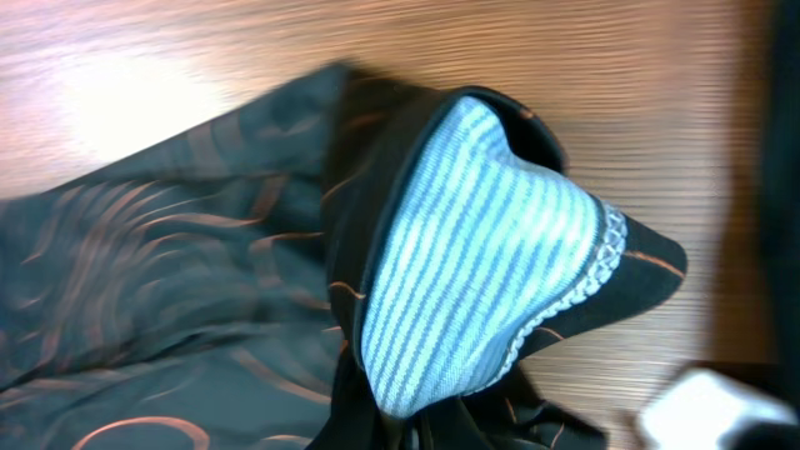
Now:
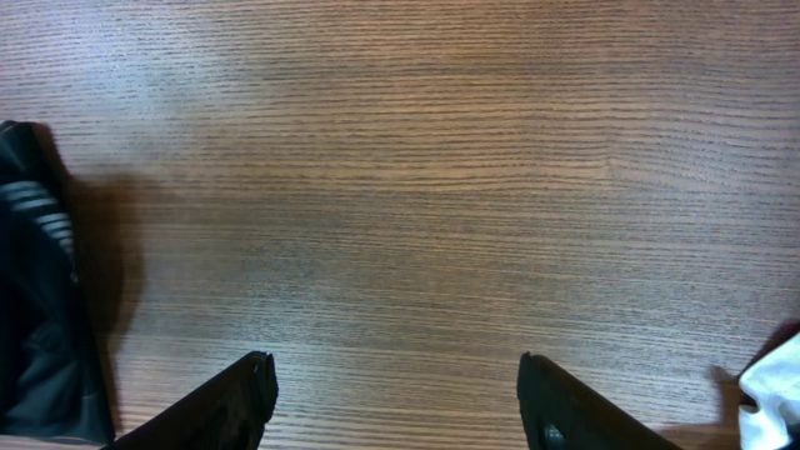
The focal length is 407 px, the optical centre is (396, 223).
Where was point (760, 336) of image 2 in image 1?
[653, 378]
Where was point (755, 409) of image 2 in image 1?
out of view
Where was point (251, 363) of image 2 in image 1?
on the gripper
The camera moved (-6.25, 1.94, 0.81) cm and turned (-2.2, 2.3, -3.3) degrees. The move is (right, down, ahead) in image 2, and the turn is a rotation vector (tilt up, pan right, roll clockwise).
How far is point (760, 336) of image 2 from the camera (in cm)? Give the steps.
Same point in image 1: (653, 378)
Lens distortion: small
With the camera's turn undone = (653, 378) rotated by (2.2, -2.3, 3.3) degrees = (619, 370)
Shift in x = 619 - 760 = -141 px
Pixels from centre = 619 - 396 = 223 px
Depth = (focal length * move right - pixels from centre * move ahead) / shift = (407 * (-6.25) - 223 * 0.81) / (-141) = (-2543.75 - 180.63) / (-141) = -2724.38 / (-141) = 19.3 cm
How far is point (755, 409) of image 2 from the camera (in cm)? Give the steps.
Same point in image 1: out of view, so can't triangulate
Estimated depth ≈ 19.4 cm
